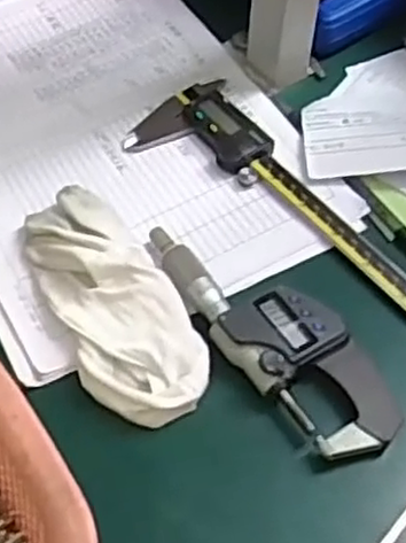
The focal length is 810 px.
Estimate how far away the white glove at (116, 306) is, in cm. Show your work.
Edge pixels: (57, 193), (179, 417)
Actual size ≈ 13.5 cm
Apparent size = √((179 - 57)² + (417 - 193)²) = 255 px
Depth = focal length × actual size / apparent size = 810 × 13.5 / 255 = 42.9 cm
